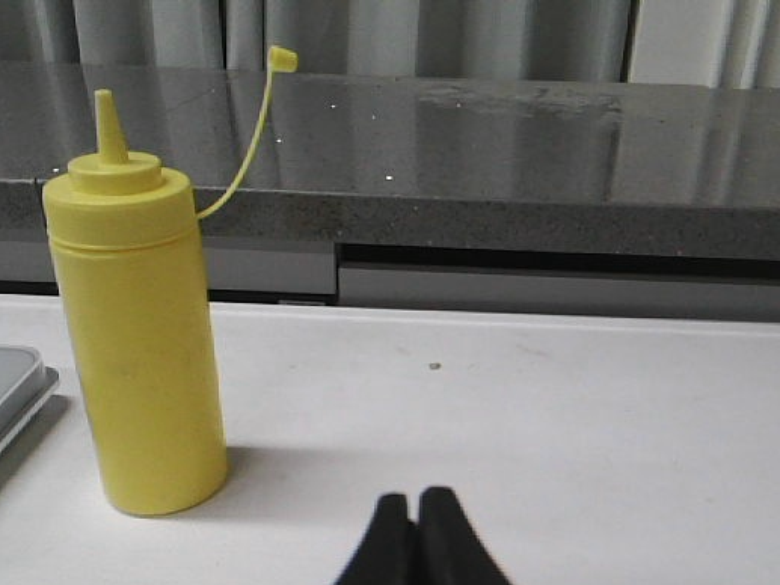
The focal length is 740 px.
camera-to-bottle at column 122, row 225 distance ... 30.5 centimeters
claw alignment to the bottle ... 12.4 centimeters to the left, 0.9 centimeters up
